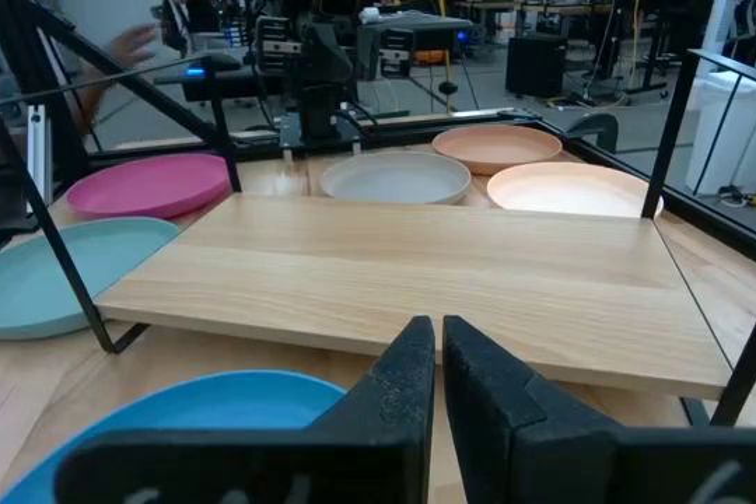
Question: Is the light blue plate at pixel (x=14, y=296) located on the left relative to the gripper in this image?
A. Yes
B. No
Answer: A.

Question: What is the forward (approach-axis) distance from the jaw tips to the light blue plate at pixel (x=14, y=296)?
A. 50.8 centimeters
B. 25.6 centimeters
Answer: B.

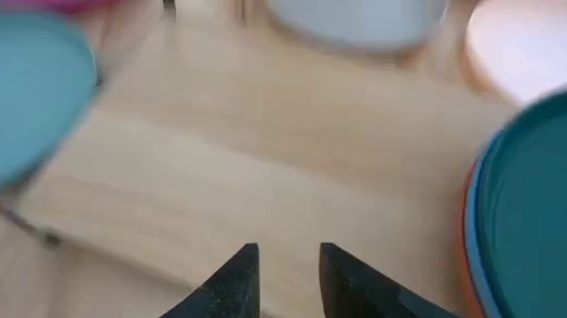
Question: Is the light blue plate at pixel (x=7, y=66) located on the left relative to the gripper in this image?
A. No
B. Yes
Answer: B.

Question: What is the forward (approach-axis) distance from the jaw tips to the light blue plate at pixel (x=7, y=66)?
A. 38.7 centimeters
B. 21.7 centimeters
Answer: B.

